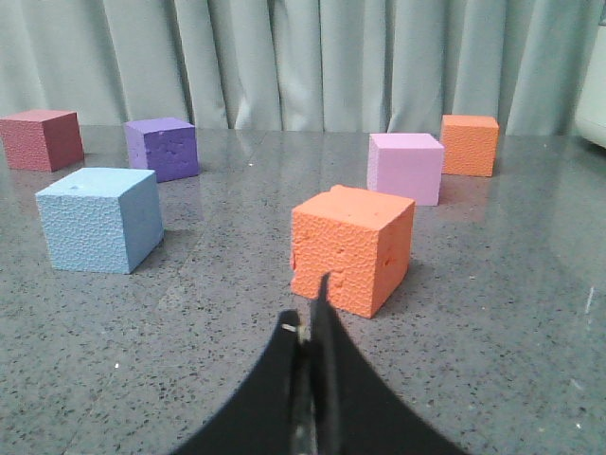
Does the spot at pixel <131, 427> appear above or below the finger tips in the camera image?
Below
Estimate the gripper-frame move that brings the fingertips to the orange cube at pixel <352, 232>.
Right by 2.7 centimetres, down by 3.4 centimetres, forward by 15.5 centimetres
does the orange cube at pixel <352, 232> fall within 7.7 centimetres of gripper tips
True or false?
False
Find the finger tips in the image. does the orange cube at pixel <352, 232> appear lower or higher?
Higher
